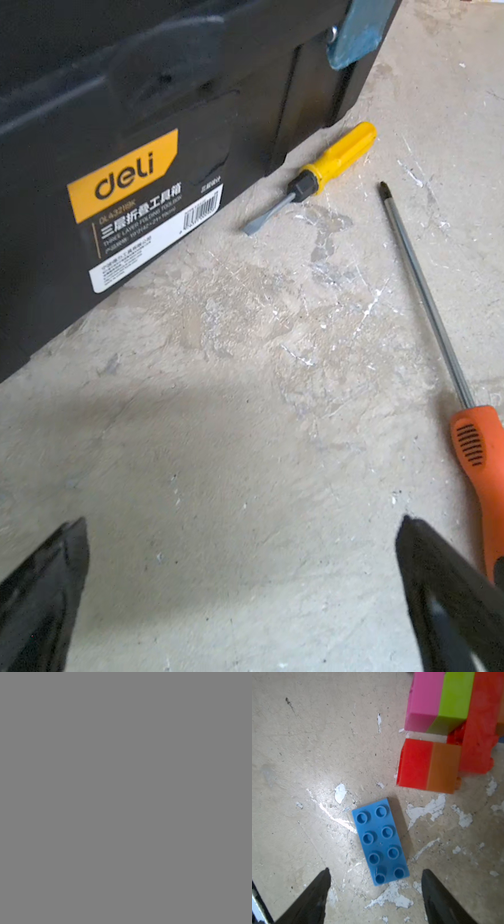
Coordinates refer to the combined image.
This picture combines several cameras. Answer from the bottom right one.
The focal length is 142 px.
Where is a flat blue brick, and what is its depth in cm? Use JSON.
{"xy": [380, 842], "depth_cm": 11.7}
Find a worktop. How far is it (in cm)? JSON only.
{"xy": [272, 770], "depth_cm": 14.0}
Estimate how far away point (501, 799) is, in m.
0.126
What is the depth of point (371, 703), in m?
0.129
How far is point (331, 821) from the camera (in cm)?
13.9
